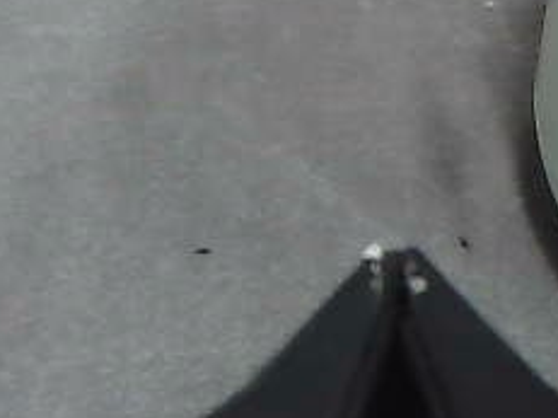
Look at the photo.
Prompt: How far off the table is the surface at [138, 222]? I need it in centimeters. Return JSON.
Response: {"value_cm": 0.0}

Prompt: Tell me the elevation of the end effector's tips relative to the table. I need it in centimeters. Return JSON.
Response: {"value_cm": 11.2}

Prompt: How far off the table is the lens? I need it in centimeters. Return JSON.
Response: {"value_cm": 20.7}

